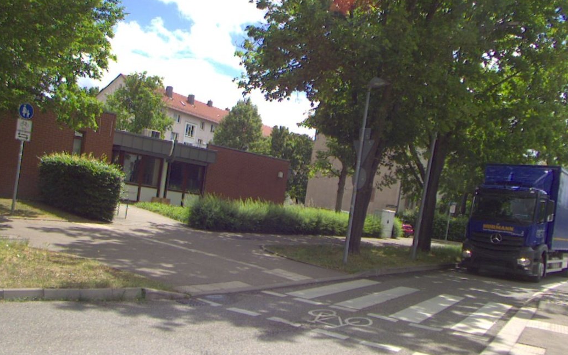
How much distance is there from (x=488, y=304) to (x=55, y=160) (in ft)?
46.4

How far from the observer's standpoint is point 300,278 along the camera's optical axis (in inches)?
475

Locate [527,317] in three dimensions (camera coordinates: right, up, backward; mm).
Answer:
(4655, -2609, -10640)

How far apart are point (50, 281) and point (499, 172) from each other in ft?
56.2

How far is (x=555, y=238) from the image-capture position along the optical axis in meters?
20.1

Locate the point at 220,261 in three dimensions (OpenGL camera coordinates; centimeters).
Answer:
(-151, -188, -1251)

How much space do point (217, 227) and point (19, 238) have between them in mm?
9578

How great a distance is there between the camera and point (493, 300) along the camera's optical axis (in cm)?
1295

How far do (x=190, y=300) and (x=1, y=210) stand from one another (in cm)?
947

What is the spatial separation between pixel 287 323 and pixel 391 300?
394cm

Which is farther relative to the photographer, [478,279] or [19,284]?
[478,279]

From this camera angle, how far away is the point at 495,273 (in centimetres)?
2087

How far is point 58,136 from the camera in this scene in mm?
20418

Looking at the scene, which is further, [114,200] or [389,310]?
[114,200]

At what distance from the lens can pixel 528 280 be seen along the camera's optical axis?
64.4 ft

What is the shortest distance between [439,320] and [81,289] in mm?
6013

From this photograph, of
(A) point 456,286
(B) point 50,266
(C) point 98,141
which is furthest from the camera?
(C) point 98,141

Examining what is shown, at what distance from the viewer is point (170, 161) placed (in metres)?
27.2

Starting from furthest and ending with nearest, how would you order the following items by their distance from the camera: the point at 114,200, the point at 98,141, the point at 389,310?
1. the point at 98,141
2. the point at 114,200
3. the point at 389,310

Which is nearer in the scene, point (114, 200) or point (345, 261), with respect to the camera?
point (345, 261)

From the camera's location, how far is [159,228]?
17.5 meters

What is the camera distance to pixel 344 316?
868 centimetres

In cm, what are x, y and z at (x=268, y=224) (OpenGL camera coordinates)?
(-70, -192, -2296)
